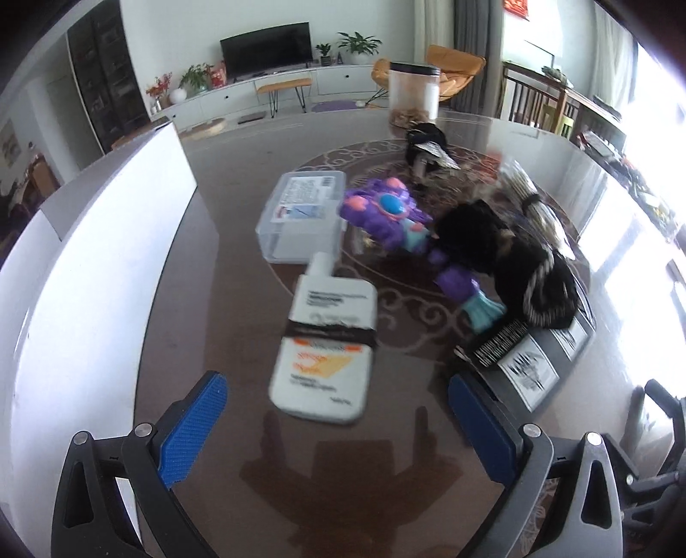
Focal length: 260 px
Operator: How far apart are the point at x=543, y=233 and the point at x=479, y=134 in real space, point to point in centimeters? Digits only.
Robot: 32.1
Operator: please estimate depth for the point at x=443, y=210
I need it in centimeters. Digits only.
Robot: 23.4
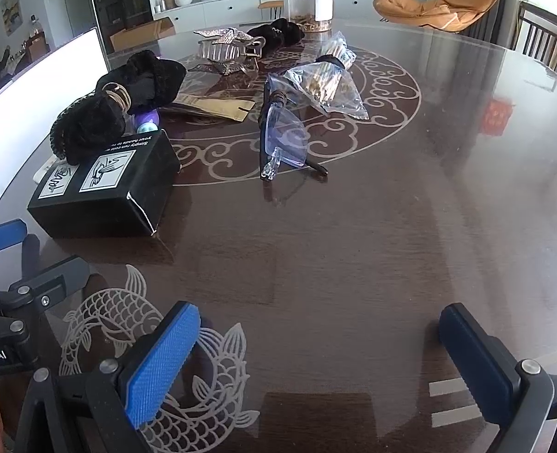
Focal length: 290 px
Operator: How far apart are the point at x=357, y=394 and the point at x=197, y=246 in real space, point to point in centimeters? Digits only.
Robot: 10.6
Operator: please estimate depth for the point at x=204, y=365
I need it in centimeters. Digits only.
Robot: 10.9
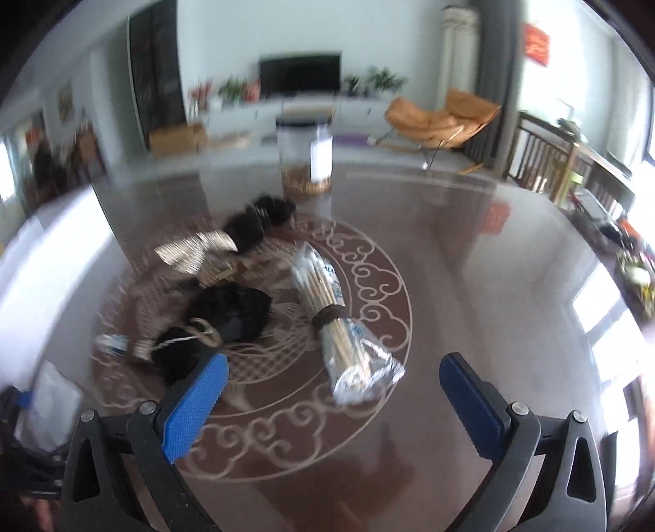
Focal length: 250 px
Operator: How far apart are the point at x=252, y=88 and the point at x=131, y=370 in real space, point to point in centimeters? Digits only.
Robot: 303.0
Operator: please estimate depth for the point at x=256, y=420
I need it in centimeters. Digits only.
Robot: 15.9
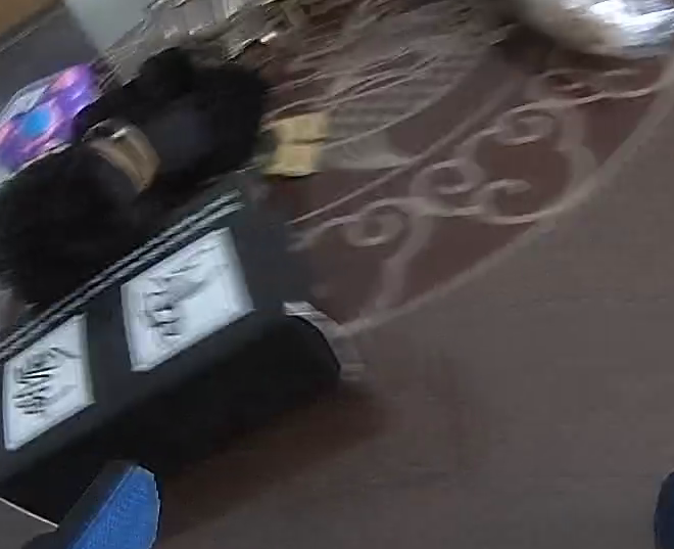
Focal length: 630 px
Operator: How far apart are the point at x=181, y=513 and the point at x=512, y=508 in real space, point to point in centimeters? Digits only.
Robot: 8.6
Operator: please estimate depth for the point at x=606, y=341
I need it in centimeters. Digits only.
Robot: 13.8
